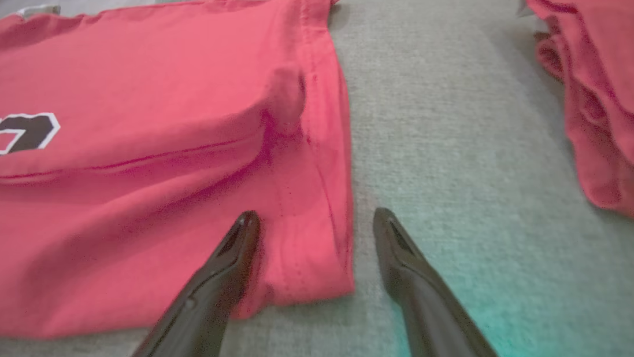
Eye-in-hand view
Which one is farther, camera-wise: the surface at 301,158 or the surface at 10,7? Use a full sentence.
Answer: Between the surface at 301,158 and the surface at 10,7, the object deeper in the scene is the surface at 10,7.
I want to know how far the surface at 427,229 is from the camera. Use a full sentence.
Answer: Along the camera's viewing axis, the surface at 427,229 is 9.7 cm out.
which one is more distant the surface at 570,138 or the surface at 360,266
Use a full sentence.
Answer: From the camera's viewpoint, the farther of the surface at 570,138 and the surface at 360,266 is the surface at 570,138.
depth of the surface at 421,111
Use a full sentence.
Answer: The estimated depth of the surface at 421,111 from the camera is 13.1 cm.
Distance of the surface at 562,6 from the lens? Use a full sentence.
Answer: From the viewpoint of this photo, the surface at 562,6 is 11.9 cm away.
